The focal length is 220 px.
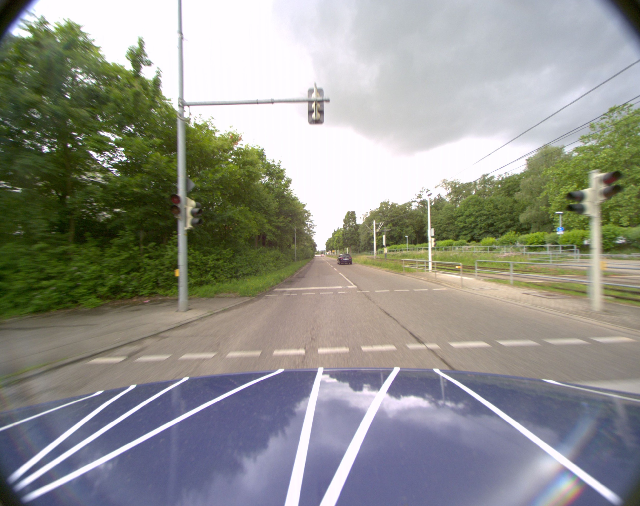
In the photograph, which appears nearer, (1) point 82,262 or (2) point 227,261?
(1) point 82,262

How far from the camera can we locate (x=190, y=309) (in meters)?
7.04

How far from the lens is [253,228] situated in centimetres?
1261

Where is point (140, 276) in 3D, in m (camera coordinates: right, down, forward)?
(-7.00, 0.82, 8.71)

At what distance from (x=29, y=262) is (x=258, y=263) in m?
8.14

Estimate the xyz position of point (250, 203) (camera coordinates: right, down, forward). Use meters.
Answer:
(-4.87, -3.58, 15.47)

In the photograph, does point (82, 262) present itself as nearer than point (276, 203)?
Yes

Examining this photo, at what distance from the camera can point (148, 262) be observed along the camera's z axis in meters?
9.53

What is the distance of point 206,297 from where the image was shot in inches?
325

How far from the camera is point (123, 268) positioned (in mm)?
7863

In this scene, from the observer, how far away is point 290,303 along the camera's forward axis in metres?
7.70

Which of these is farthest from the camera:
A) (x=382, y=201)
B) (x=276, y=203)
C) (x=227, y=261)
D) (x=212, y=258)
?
(x=382, y=201)

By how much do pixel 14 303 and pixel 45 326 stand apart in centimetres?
146

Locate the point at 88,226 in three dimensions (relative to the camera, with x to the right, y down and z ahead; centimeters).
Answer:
(-1032, -127, 997)

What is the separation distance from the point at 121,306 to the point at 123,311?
0.79 m

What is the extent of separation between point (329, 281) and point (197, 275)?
6.81 metres

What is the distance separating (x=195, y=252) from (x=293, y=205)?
15688 mm

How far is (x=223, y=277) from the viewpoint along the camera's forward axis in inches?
410

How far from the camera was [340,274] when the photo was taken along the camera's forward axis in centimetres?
1782

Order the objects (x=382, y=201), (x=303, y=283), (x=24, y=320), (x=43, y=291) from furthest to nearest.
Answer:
(x=382, y=201)
(x=303, y=283)
(x=43, y=291)
(x=24, y=320)

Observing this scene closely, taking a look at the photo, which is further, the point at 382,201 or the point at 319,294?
the point at 382,201

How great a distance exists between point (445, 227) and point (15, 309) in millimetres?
74907

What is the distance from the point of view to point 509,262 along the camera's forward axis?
1896cm
